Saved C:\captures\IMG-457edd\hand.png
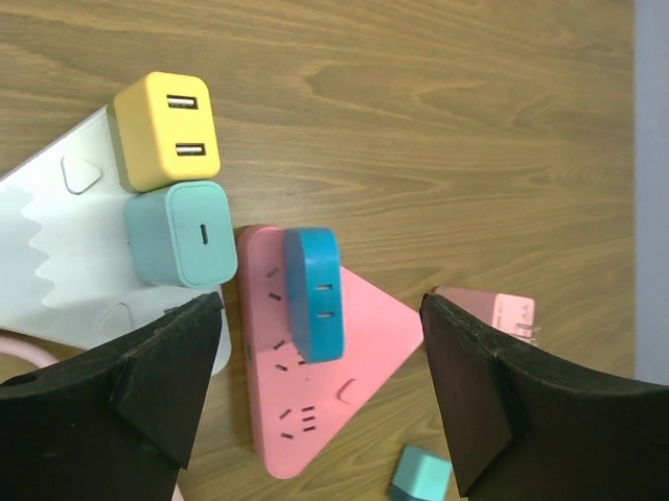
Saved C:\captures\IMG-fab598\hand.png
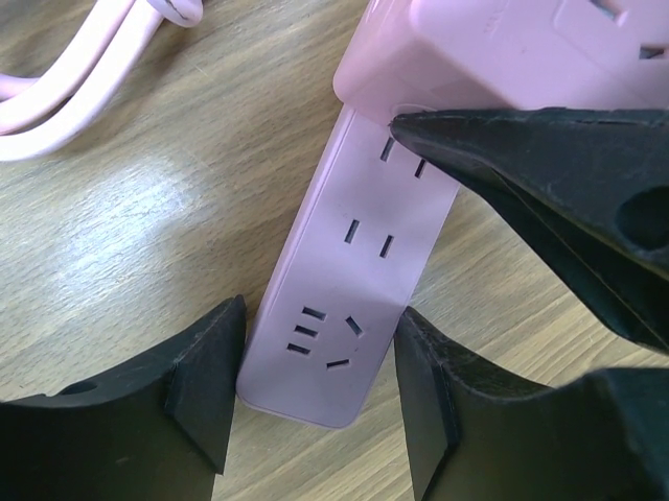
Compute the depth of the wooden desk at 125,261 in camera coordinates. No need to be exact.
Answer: Looks like 0.14 metres.
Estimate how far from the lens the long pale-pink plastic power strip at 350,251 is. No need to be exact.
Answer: Roughly 0.13 metres.
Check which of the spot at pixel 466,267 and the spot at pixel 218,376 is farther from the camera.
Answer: I think the spot at pixel 466,267.
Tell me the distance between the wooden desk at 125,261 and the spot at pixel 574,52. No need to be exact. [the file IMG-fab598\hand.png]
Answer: The distance is about 0.14 metres.
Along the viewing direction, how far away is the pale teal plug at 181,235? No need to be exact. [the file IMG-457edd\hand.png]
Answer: Close to 0.16 metres.
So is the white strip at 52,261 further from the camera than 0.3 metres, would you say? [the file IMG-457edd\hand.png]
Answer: No.
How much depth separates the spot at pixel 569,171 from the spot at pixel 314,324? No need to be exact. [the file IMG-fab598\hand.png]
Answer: I'd say 0.07 metres.
